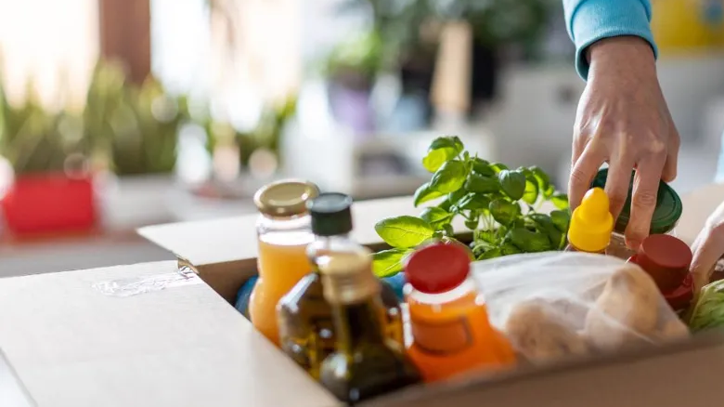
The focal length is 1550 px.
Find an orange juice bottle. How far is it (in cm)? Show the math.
Location: (279, 249)
Endpoints: (266, 336), (290, 182)
Span in pixels = √((290 - 266)² + (336 - 182)²) = 156 px
Physical span ≈ 12.2 cm
Distance = focal length · physical span / span in pixels = 1550 · 12.2 / 156 = 121.2 cm
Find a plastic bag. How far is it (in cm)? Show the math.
Location: (575, 304)
Endpoints: (482, 291), (680, 321)
Span in pixels = √((680 - 482)² + (321 - 291)²) = 200 px
Physical span ≈ 15.3 cm
Distance = focal length · physical span / span in pixels = 1550 · 15.3 / 200 = 118.6 cm
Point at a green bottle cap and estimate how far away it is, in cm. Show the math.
Location: (661, 209)
Endpoints: (592, 185), (679, 216)
Span in pixels = √((679 - 592)² + (216 - 185)²) = 92 px
Physical span ≈ 8.4 cm
Distance = focal length · physical span / span in pixels = 1550 · 8.4 / 92 = 141.5 cm
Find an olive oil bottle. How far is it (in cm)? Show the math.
Location: (308, 292)
Endpoints: (312, 375), (340, 193)
Span in pixels = √((340 - 312)² + (375 - 193)²) = 184 px
Physical span ≈ 13.4 cm
Distance = focal length · physical span / span in pixels = 1550 · 13.4 / 184 = 112.9 cm
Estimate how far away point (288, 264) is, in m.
1.20
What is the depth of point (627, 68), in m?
1.47
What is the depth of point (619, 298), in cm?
117.4
